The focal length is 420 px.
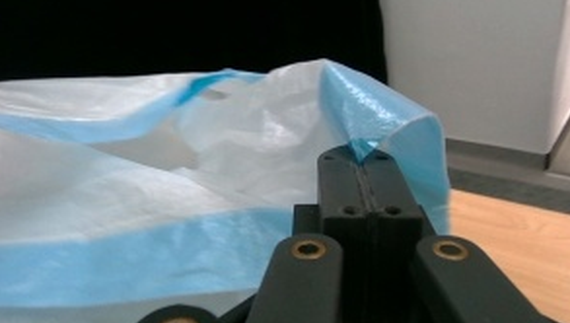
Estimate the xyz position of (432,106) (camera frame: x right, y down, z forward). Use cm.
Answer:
(69.0, -25.8, 191.8)

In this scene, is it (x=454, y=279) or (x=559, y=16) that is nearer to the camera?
(x=454, y=279)

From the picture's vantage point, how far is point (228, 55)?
1.512 metres

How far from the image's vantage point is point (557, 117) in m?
1.683

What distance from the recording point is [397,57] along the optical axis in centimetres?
192.8

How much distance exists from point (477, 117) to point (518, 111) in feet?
0.566

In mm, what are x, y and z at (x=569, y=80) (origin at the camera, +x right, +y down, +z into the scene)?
(1231, -350, 1733)

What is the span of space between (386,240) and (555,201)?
1738 mm

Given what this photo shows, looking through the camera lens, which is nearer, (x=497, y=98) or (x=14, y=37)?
(x=14, y=37)

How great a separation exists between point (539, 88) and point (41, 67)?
167.5 cm

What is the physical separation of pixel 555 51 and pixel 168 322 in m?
1.806

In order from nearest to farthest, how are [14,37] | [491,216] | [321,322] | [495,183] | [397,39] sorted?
[321,322] → [491,216] → [14,37] → [495,183] → [397,39]

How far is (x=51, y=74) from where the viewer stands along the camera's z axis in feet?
3.704

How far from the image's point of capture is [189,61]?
1407 mm

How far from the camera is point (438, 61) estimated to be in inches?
71.10

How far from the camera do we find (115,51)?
4.036 feet

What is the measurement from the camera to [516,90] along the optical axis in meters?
1.638

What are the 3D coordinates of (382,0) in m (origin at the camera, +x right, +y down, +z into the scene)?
(0.441, -0.723, 1.866)

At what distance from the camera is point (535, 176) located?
1643 mm

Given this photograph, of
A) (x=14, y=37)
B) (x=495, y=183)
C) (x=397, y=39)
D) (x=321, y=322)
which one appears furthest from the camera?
(x=397, y=39)

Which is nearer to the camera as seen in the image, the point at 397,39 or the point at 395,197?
the point at 395,197

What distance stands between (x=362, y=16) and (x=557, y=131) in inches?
39.87

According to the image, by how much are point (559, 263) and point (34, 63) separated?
3.887ft
